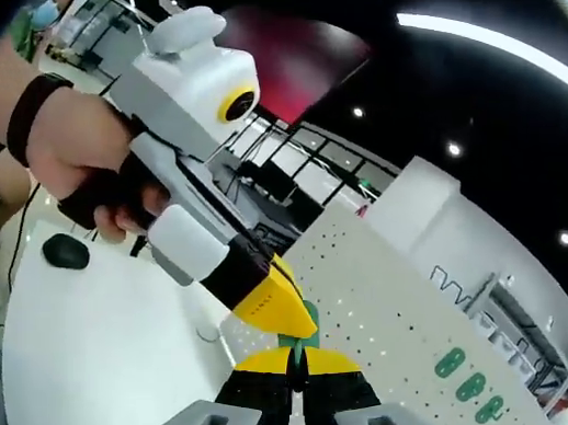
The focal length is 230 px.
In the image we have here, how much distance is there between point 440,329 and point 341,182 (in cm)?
385.8

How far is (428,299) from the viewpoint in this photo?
0.805ft

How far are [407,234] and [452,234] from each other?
2.047 feet

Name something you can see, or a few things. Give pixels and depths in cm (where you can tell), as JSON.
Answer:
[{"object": "black mouse", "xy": [66, 252]}, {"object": "loose green hook", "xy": [297, 343], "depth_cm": 11.0}, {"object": "white table", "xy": [86, 342]}]

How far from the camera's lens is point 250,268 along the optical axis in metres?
0.10

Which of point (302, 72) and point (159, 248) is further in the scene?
point (302, 72)

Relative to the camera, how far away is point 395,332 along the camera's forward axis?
0.25 metres

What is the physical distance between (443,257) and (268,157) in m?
4.35

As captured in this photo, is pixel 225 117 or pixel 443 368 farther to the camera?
pixel 443 368

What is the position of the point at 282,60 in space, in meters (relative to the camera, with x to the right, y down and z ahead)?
(-0.010, -0.392, 0.502)

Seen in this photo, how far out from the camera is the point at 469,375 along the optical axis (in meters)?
0.16

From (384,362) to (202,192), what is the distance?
298mm

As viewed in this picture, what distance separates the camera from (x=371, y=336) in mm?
269

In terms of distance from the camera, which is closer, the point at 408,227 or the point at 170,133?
the point at 170,133

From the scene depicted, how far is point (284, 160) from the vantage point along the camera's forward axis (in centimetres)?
511.8

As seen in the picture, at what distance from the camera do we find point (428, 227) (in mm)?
2253

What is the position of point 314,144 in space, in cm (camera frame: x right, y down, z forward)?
(63.0, -148.7, 482.0)

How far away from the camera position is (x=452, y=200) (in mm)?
2304
